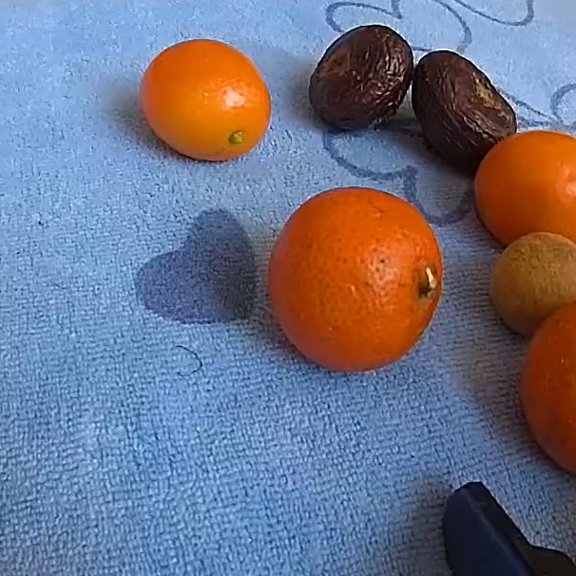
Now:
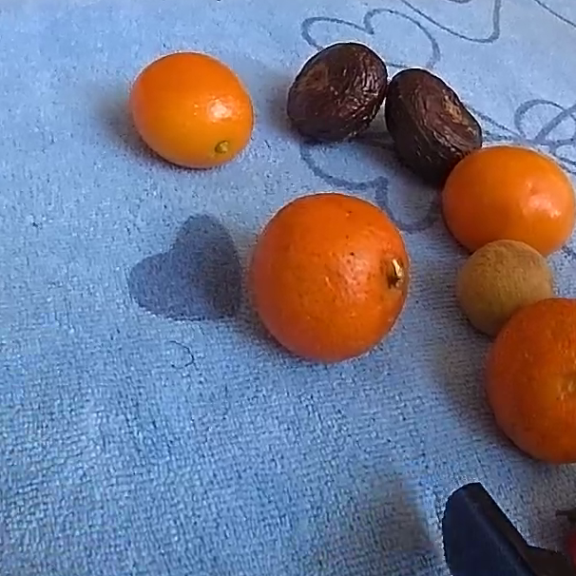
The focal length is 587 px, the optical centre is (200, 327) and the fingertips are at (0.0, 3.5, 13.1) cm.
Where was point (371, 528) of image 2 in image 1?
[389, 553]
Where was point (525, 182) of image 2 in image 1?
[562, 169]
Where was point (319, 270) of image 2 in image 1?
[345, 277]
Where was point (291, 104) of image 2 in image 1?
[313, 91]
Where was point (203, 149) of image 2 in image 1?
[217, 140]
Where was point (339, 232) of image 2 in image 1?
[368, 235]
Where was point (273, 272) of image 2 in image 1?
[292, 273]
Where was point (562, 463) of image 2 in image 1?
out of view
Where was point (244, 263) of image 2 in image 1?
[260, 261]
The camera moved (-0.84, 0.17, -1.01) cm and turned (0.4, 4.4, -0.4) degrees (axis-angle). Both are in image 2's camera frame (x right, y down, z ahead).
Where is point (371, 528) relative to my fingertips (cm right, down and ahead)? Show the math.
Same point in image 1: (389, 553)
Lens distortion: too large to triangulate
Estimated depth ~ 11.7 cm
Right of the camera ~ 3.7 cm
Down from the camera ~ 4.3 cm
From the fingertips = (right, down, depth) - fingertips = (3.7, 4.3, 11.7) - (0.0, 3.5, 13.1) = (3.7, 0.8, -1.4) cm
Between the fingers? maybe
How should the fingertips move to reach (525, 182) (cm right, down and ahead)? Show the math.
Same point in image 1: (562, 169)
Lens distortion: too large to triangulate
Estimated depth ~ 14.8 cm
Right of the camera ~ 9.4 cm
Down from the camera ~ -4.2 cm
From the fingertips = (right, down, depth) - fingertips = (9.4, -4.2, 14.8) - (0.0, 3.5, 13.1) = (9.4, -7.7, 1.7) cm
Between the fingers? no
